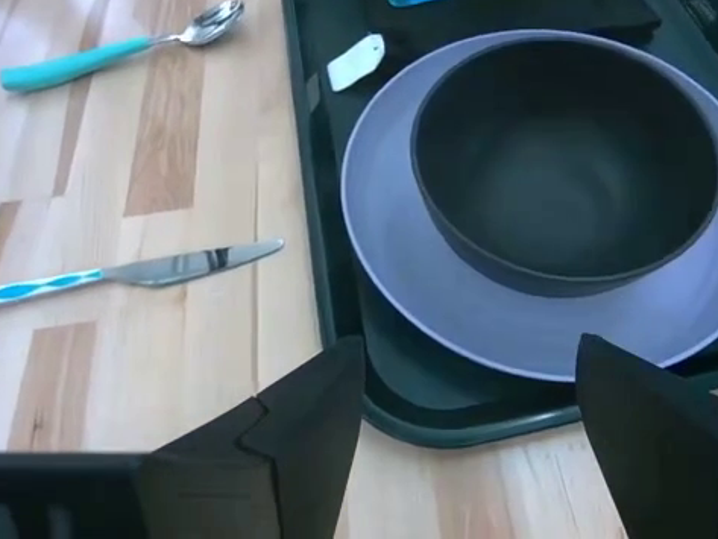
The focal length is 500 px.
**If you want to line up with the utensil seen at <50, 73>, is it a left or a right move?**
left

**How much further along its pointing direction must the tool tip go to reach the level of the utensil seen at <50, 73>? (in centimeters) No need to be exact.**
about 32 centimeters

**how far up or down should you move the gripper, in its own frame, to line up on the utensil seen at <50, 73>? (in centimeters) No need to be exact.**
6 centimeters up

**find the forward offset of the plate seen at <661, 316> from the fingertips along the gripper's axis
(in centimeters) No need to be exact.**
about 15 centimeters

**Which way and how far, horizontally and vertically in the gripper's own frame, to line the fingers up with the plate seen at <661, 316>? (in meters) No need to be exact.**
0.12 meters to the right; 0.06 meters down

